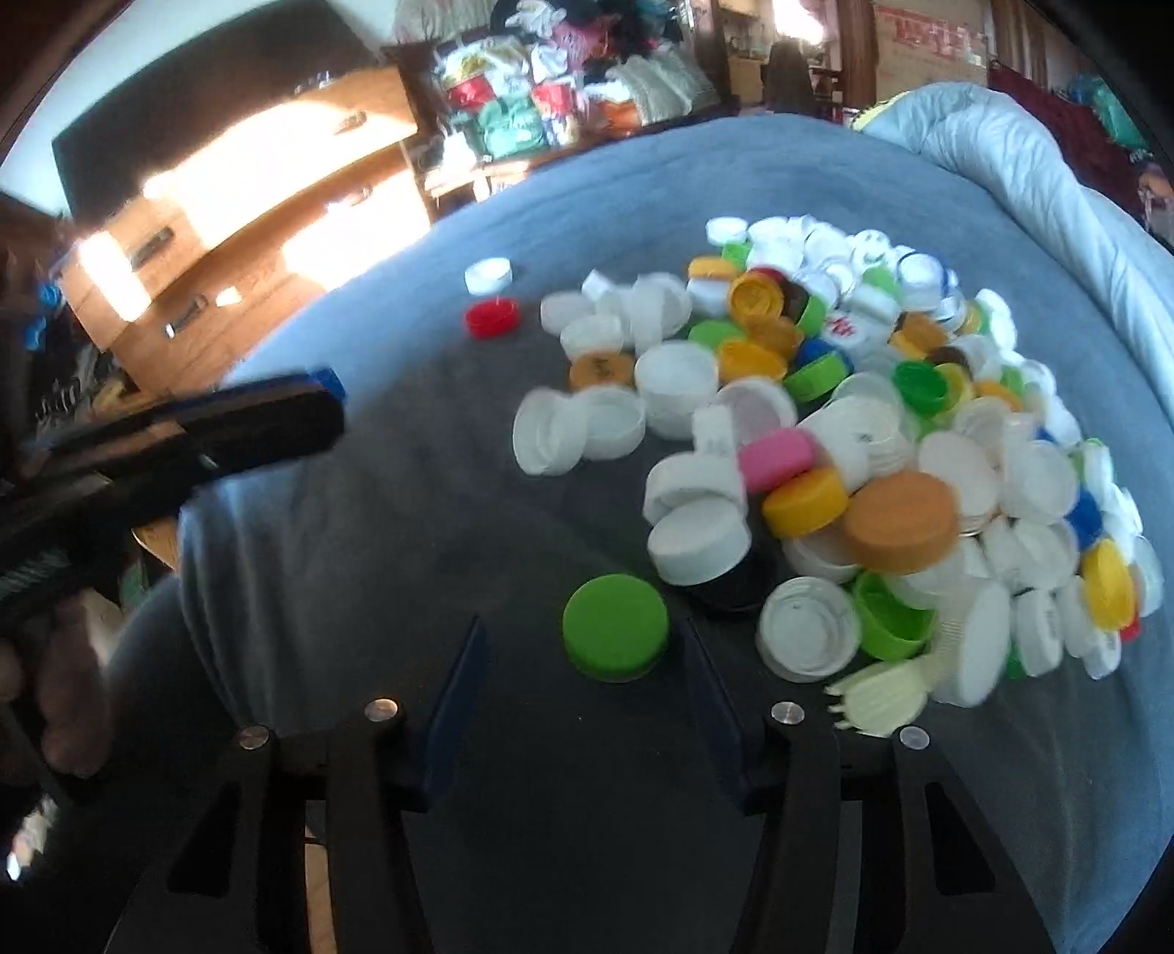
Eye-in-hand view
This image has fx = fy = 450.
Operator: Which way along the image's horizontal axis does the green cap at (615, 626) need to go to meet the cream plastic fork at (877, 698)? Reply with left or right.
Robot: right
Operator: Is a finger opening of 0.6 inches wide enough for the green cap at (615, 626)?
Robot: no
